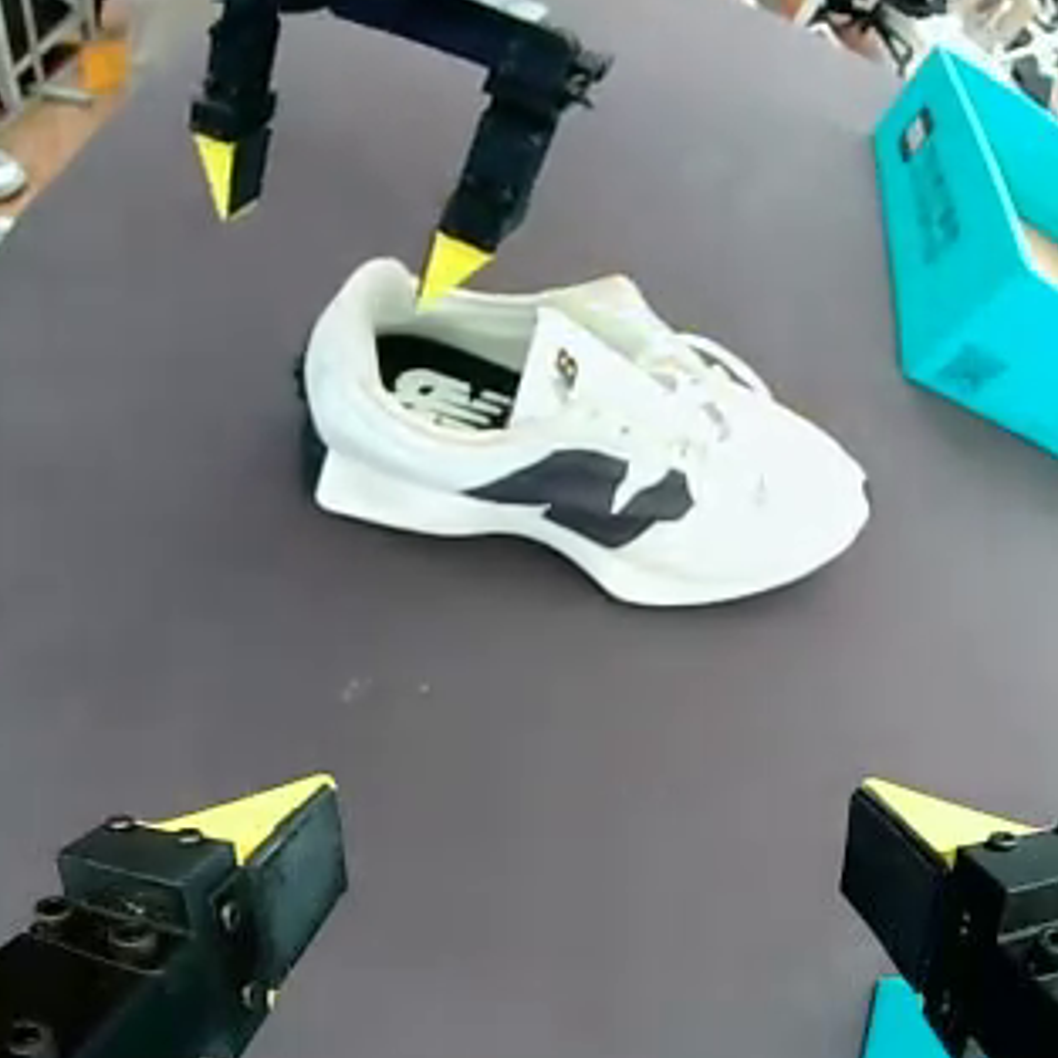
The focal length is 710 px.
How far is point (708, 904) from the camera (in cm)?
31.1
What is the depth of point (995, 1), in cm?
312.1
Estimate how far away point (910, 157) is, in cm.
54.3
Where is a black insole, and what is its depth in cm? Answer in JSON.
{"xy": [464, 393], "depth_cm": 33.0}
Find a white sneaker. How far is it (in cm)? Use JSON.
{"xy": [562, 420], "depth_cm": 27.5}
